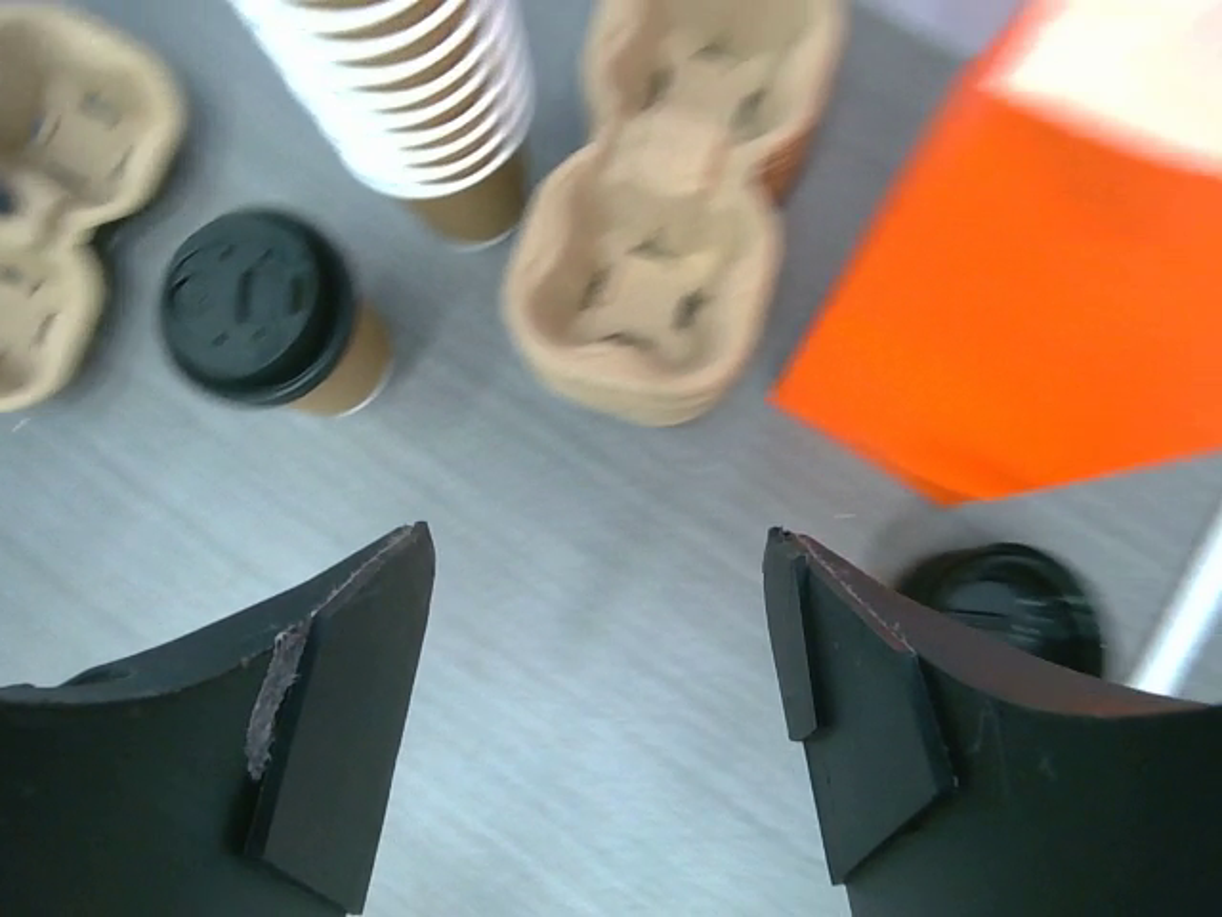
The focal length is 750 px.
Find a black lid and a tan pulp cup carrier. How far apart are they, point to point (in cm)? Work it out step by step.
Black lid: pixel (256, 297), depth ~ 31.5 cm
Tan pulp cup carrier: pixel (646, 258), depth ~ 35.5 cm
Gap in the image plane ~ 16.9 cm
Depth gap = 35.5 - 31.5 = 4.0 cm
Straight-line distance = sqrt(gap in the image plane**2 + depth gap**2) = sqrt(16.9**2 + 4.0**2) = 17.4 cm
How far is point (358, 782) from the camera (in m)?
0.109
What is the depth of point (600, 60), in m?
0.323
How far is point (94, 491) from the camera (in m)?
0.410
